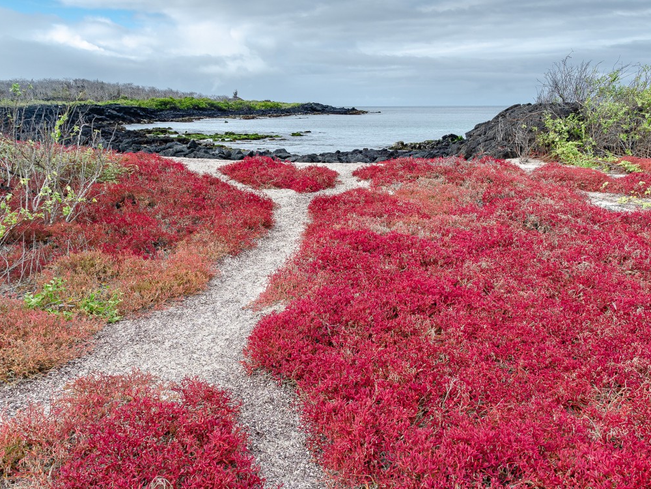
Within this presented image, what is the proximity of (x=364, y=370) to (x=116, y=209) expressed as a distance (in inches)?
395

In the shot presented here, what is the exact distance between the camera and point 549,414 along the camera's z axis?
4.62m

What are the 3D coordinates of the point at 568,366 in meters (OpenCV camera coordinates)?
(3.24, 1.63, 5.41)

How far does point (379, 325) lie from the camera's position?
6.33 meters

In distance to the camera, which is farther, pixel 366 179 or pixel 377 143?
pixel 377 143

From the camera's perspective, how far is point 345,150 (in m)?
36.4

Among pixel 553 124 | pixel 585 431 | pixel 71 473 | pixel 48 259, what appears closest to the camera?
pixel 71 473

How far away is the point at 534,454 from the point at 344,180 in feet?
49.6

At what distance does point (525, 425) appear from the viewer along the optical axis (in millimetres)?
4277

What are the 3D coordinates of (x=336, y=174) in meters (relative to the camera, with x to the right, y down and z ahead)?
(0.48, -3.27, 18.52)

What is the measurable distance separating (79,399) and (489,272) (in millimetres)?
7243

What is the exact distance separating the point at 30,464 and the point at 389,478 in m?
3.38

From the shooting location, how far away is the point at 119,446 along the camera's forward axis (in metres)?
3.78

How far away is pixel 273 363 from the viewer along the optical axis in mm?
5623

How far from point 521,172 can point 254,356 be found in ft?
52.1

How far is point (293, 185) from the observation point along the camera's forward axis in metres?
16.9

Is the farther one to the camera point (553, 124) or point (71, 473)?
point (553, 124)

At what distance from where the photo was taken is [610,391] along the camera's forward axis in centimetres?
493

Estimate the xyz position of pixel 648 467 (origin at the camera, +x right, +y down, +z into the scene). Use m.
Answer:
(2.91, 2.01, 3.69)

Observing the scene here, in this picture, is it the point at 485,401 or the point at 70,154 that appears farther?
the point at 70,154

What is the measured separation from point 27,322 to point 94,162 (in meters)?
9.93

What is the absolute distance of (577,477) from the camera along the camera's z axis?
12.2 feet

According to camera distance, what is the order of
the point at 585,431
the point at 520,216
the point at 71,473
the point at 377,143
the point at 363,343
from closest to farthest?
1. the point at 71,473
2. the point at 585,431
3. the point at 363,343
4. the point at 520,216
5. the point at 377,143
